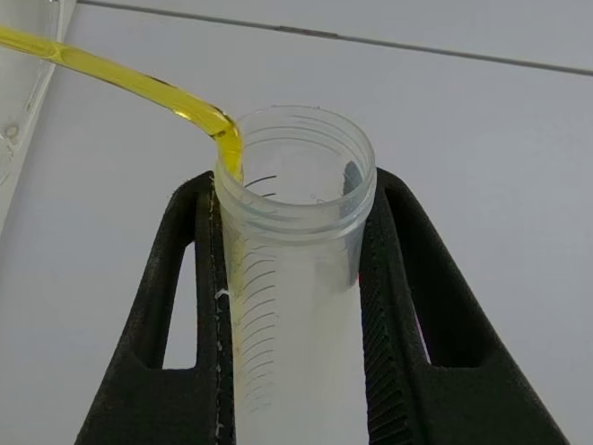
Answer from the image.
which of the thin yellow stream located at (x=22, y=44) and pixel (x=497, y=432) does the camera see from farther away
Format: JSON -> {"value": "thin yellow stream located at (x=22, y=44)"}
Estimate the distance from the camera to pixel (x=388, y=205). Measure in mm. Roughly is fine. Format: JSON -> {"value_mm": 157}
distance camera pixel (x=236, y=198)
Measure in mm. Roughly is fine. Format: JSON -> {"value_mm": 148}
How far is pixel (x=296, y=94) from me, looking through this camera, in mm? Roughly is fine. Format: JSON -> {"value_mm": 416}
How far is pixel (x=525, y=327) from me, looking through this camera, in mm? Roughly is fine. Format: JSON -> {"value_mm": 379}
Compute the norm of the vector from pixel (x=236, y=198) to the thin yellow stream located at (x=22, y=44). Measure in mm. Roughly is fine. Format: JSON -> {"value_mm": 266}
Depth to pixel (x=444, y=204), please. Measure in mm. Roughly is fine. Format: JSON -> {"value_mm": 399}
